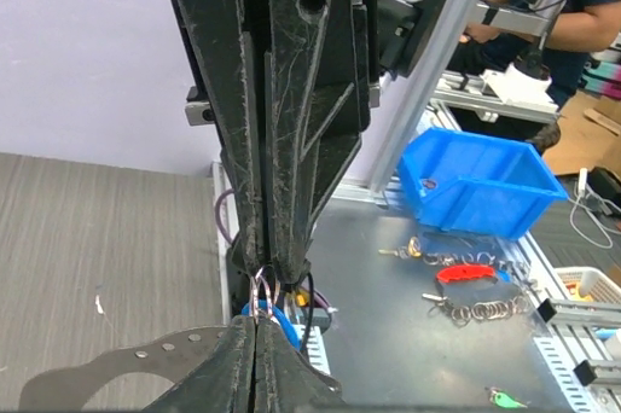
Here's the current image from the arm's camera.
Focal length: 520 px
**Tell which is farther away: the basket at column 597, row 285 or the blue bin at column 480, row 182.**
basket

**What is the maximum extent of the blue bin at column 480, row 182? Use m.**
0.27

